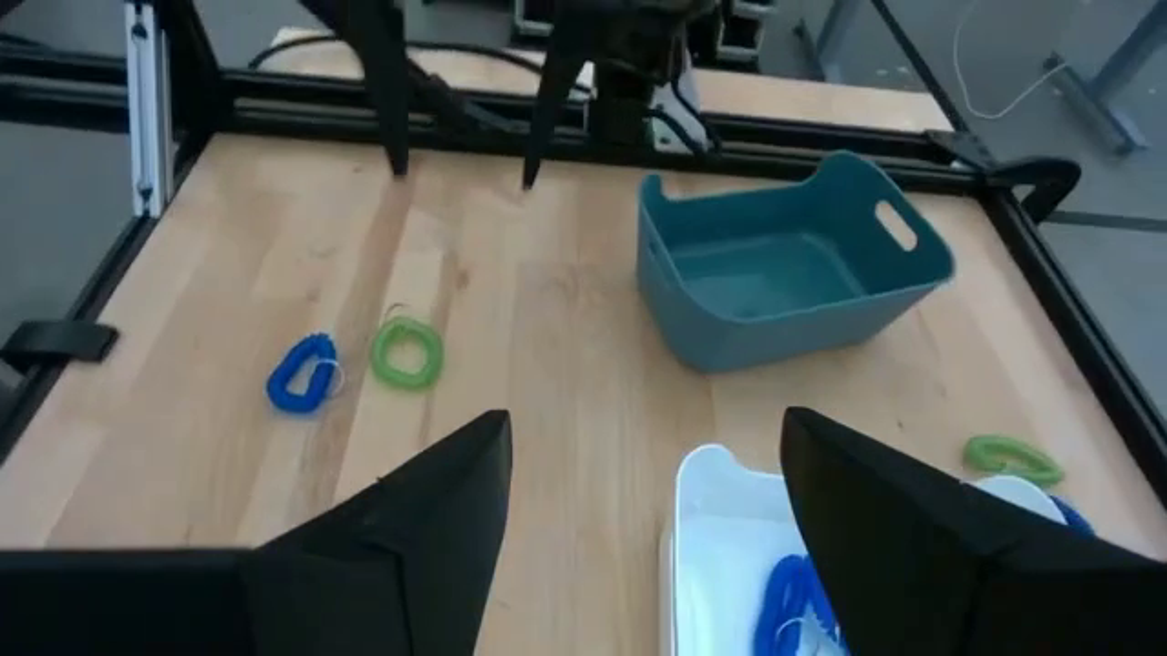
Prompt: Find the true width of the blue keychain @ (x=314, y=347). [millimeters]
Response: It's about 51 millimeters across.

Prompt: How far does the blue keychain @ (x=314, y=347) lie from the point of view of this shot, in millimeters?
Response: 389 millimeters or so.

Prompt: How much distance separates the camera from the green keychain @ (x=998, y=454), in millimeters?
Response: 406 millimeters from the camera.

